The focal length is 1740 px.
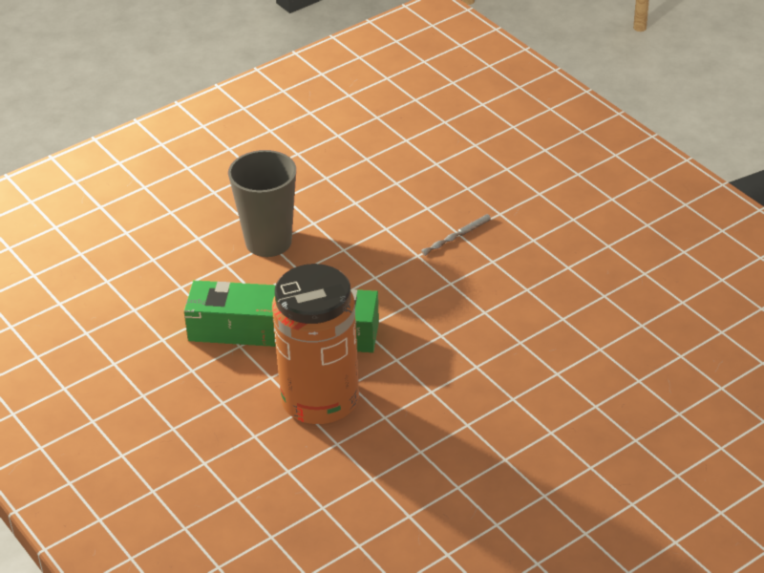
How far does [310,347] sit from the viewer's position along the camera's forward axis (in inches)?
62.42

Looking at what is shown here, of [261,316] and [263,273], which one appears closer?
[261,316]

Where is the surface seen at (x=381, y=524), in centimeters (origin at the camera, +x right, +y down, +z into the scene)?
(0.0, 21.5, 156.6)

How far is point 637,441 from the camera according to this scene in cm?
163.5

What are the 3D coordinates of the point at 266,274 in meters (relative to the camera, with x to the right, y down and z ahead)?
(-0.121, -0.013, 1.825)

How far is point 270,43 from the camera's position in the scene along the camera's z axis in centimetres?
368.9

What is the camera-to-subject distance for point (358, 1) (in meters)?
3.803

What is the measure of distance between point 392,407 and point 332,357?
0.351ft

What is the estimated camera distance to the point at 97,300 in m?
1.801

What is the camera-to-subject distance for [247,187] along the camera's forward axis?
184.1 centimetres

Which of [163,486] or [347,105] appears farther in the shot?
[347,105]

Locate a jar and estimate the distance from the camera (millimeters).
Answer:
[316, 343], 1582 millimeters

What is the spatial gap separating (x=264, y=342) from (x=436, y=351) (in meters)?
0.173

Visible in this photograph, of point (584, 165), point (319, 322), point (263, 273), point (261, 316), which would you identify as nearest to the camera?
point (319, 322)

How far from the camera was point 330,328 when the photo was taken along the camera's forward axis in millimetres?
1575

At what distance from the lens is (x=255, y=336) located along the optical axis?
1.735 meters

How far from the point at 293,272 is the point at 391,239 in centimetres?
27.8

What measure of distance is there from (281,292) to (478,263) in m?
0.316
